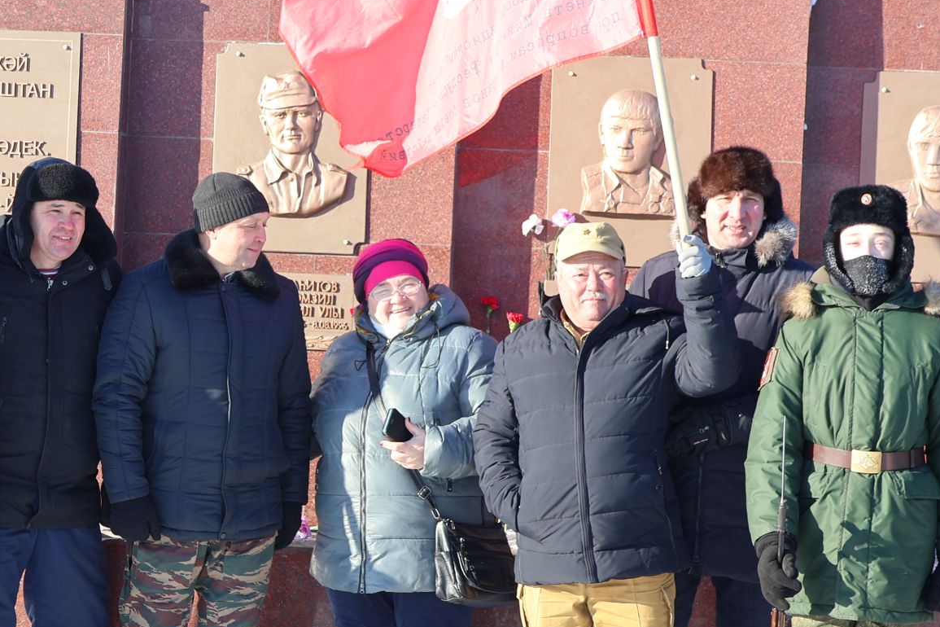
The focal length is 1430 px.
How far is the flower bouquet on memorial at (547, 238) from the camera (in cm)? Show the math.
Edge pixels: (583, 215), (544, 277)
True size ~ 27.6 cm
Size in pixels = sqrt((583 - 544)**2 + (277 - 215)**2) = 73 px
Depth = focal length * true size / size in pixels = 1430 * 27.6 / 73 = 540.7 cm
